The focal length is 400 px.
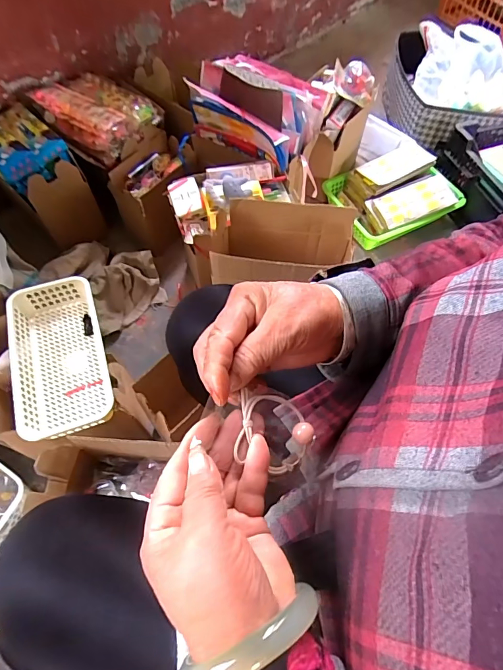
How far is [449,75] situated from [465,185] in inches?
14.61

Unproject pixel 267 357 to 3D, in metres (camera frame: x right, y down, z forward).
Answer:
(0.011, 0.016, 0.250)

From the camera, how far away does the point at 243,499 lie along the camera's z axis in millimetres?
235

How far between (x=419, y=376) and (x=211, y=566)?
14.7 centimetres

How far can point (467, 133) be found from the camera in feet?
3.290

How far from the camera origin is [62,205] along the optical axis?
937mm

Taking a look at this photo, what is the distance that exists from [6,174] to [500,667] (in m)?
1.005

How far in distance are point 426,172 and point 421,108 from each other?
0.199 metres

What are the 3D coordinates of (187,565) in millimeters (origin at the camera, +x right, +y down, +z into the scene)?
(-29, 108, 182)

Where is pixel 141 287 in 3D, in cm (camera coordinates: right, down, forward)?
(-24.7, -10.3, 92.6)

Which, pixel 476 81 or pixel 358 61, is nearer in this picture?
pixel 358 61

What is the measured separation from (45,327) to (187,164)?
50.0cm

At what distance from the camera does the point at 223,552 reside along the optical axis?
0.183 metres

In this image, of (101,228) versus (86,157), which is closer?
(86,157)

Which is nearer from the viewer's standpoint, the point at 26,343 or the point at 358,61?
the point at 26,343

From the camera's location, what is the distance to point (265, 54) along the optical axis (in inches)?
59.60

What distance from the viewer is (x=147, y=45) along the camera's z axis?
1163 millimetres

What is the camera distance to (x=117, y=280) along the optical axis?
0.894 meters

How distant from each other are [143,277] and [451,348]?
0.802 m

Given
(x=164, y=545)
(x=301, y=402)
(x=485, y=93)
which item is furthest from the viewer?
(x=485, y=93)

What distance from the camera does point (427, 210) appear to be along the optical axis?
38.91 inches

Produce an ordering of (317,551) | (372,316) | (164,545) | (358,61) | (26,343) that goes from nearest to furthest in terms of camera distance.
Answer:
(164,545) → (317,551) → (372,316) → (26,343) → (358,61)

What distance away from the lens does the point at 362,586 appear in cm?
18.2
